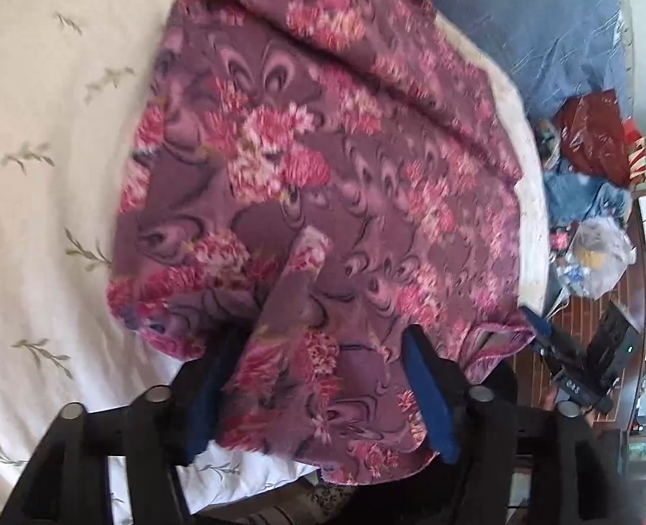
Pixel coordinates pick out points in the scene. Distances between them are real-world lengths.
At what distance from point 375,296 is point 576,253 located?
0.75 metres

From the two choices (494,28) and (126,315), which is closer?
(126,315)

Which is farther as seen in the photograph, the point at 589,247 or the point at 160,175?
the point at 589,247

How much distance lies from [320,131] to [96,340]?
0.15m

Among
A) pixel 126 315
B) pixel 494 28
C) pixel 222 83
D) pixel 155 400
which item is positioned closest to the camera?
pixel 155 400

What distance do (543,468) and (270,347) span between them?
96 mm

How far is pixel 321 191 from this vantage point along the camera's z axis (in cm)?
16.8

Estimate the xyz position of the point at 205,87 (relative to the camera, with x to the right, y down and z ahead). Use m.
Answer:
(-0.055, -0.080, 0.124)

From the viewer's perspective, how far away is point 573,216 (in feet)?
1.95

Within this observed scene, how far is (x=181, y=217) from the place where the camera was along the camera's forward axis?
117mm

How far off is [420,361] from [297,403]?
0.05 metres

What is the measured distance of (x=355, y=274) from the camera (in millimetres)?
180

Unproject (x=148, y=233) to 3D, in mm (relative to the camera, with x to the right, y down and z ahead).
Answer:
(-67, -11, 109)

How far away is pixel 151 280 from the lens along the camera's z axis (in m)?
0.11

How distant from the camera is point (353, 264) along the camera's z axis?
0.588 feet

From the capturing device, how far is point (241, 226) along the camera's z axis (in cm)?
13.5

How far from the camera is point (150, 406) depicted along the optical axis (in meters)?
0.07

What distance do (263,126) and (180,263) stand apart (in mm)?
80

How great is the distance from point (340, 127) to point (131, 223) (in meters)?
0.13

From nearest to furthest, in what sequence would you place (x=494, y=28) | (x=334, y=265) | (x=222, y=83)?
(x=222, y=83) < (x=334, y=265) < (x=494, y=28)

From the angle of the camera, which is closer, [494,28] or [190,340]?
[190,340]

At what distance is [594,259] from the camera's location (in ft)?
1.94

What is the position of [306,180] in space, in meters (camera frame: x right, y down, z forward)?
(-0.009, -0.043, 0.162)
